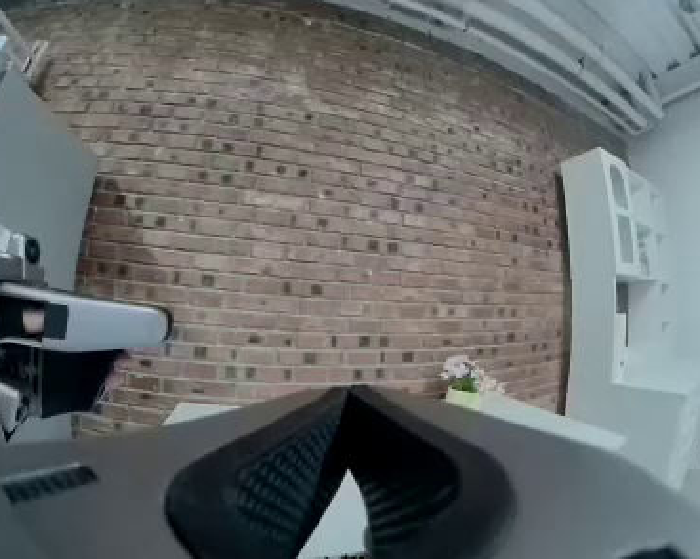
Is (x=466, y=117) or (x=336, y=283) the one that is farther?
(x=466, y=117)

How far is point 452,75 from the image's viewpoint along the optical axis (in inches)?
48.33

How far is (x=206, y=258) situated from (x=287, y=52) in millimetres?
914

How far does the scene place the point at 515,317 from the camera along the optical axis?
124.2 cm

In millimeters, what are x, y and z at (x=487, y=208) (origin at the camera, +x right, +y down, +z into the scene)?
(635, -317, 1223)

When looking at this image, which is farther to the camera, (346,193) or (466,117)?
(466,117)

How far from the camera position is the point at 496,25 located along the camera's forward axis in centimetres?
104.6

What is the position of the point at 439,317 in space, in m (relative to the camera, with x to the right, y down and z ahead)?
(0.356, 0.156, 1.121)

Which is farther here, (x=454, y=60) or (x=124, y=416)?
(x=454, y=60)

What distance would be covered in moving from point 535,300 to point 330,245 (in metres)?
1.05

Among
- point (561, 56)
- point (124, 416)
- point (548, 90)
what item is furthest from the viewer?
point (548, 90)

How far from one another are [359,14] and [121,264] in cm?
154.4

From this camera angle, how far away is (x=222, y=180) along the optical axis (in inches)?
35.56

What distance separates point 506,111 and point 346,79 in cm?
94.0

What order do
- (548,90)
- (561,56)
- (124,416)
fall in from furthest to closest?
(548,90), (561,56), (124,416)

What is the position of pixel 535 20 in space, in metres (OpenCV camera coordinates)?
(1.032, -1.398, 1.038)

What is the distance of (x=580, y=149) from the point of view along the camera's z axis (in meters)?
1.52

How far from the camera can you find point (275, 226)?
3.128ft

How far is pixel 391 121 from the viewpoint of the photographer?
43.40 inches

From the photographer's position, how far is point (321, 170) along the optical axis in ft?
3.30

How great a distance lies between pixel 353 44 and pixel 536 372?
5.958 feet

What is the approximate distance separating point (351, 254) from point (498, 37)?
148.7 centimetres

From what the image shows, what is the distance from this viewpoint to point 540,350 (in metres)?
1.29
